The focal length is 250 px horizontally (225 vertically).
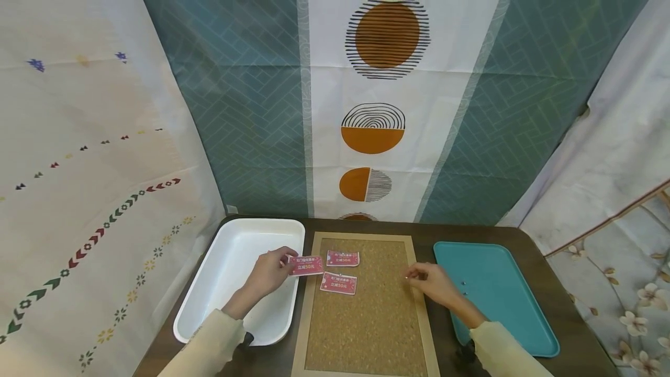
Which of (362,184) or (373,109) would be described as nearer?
(373,109)

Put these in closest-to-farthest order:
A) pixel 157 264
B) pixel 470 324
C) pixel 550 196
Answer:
pixel 470 324 < pixel 157 264 < pixel 550 196

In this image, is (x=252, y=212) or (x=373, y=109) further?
(x=252, y=212)

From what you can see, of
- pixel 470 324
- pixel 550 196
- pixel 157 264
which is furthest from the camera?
pixel 550 196

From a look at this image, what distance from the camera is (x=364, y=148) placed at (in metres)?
0.63

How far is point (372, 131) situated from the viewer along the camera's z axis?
23.55 inches

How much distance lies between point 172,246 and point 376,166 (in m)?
0.59

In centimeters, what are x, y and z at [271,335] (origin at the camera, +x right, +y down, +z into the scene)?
(-13.7, 33.4, 50.6)

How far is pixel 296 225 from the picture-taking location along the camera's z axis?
0.72 metres

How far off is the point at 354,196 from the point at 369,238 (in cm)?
15.2

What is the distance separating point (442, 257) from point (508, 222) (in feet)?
0.93

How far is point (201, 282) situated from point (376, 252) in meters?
0.47

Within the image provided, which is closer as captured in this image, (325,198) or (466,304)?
(466,304)

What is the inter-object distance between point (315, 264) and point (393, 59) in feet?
1.76

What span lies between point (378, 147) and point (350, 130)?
0.280 feet

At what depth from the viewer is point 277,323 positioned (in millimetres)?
539

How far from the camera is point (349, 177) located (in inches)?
27.56

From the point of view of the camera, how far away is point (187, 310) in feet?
1.83

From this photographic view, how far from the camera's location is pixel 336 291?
63.2 cm

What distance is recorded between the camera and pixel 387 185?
0.71 metres

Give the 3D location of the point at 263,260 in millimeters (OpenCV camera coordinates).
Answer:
(-159, 169, 524)

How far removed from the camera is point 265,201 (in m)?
0.78

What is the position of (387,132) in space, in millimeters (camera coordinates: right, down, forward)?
(120, -152, 601)
